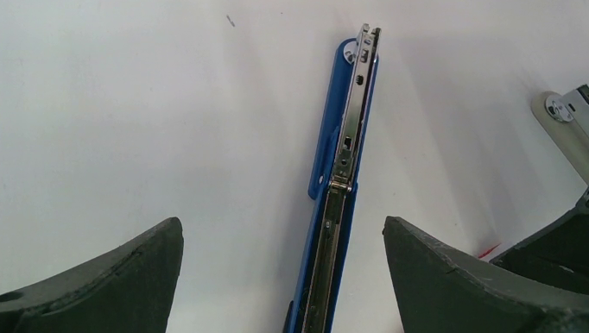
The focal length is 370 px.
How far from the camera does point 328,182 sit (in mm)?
246

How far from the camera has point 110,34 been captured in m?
0.289

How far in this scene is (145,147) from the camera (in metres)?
0.257

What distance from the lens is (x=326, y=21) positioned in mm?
337

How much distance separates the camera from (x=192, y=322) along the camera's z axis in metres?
0.217

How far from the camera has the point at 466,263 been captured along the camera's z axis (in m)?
0.096

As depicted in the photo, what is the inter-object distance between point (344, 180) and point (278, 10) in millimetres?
176

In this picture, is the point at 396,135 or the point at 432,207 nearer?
the point at 432,207

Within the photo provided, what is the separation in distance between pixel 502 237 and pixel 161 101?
0.906 ft

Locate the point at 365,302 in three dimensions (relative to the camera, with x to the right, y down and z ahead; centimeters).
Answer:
(4.7, 9.0, 24.3)

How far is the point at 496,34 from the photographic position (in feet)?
1.233

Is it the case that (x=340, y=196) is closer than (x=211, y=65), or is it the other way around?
(x=340, y=196)

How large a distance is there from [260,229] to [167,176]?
72mm

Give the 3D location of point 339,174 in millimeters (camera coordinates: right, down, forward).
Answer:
(30, 6, 247)

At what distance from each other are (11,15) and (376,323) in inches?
13.56

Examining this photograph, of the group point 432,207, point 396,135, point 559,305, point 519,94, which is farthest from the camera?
point 519,94

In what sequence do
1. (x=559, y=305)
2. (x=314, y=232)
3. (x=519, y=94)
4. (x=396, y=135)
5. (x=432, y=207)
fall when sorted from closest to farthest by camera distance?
(x=559, y=305), (x=314, y=232), (x=432, y=207), (x=396, y=135), (x=519, y=94)

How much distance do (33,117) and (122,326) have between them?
22.0 cm

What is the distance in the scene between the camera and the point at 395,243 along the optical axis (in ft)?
0.445

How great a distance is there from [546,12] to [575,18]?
0.036 metres

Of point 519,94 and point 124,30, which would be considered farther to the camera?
point 519,94

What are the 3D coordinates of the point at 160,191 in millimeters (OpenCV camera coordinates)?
(-89, 17, 246)

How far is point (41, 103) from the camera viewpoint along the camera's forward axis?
255 mm
